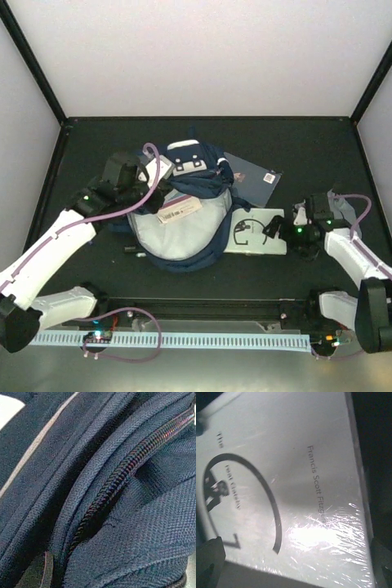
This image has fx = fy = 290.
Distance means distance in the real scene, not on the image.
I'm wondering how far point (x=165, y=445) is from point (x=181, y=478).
1.7 cm
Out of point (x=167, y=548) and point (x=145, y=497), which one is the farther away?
point (x=145, y=497)
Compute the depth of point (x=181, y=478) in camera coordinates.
10.0 cm
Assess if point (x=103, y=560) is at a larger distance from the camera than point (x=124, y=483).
nope
